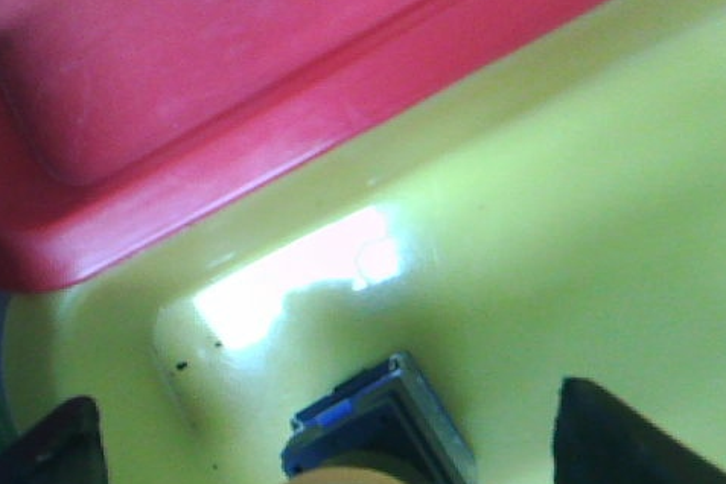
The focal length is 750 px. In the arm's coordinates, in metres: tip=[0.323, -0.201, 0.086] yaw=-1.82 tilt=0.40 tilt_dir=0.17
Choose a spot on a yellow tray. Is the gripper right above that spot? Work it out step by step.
Yellow tray: at (592, 210)
Spot straight below the gripper: (341, 448)
Error right in the image ≈ 0.049 m
Error up in the image ≈ 0.038 m
Image right, in the arm's axes = (cos(yaw), sin(yaw)) = (cos(-1.82), sin(-1.82)) = (-0.247, -0.969)
Image up, in the arm's axes = (-sin(yaw), cos(yaw)) = (0.969, -0.247)
Move = error right × image right + error up × image up = 0.049 × (-0.247, -0.969) + 0.038 × (0.969, -0.247) = (0.025, -0.057) m
Target = tip + move = (0.323, -0.201) + (0.025, -0.057) = (0.348, -0.258) m
Length of the move = √(0.025² + (-0.057)²) = 0.062 m
Lined up (within 0.02 m)? 0.062 ≥ 0.02, so no
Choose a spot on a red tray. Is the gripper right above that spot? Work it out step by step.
Red tray: at (61, 96)
Spot straight below the gripper: (341, 448)
Error right in the image ≈ -0.081 m
Error up in the image ≈ 0.071 m
Image right, in the arm's axes = (cos(yaw), sin(yaw)) = (cos(-1.82), sin(-1.82)) = (-0.247, -0.969)
Image up, in the arm's axes = (-sin(yaw), cos(yaw)) = (0.969, -0.247)
Move = error right × image right + error up × image up = -0.081 × (-0.247, -0.969) + 0.071 × (0.969, -0.247) = (0.089, 0.061) m
Target = tip + move = (0.323, -0.201) + (0.089, 0.061) = (0.412, -0.140) m
Length of the move = √(0.089² + 0.061²) = 0.108 m
Lined up (within 0.02 m)? 0.108 ≥ 0.02, so no
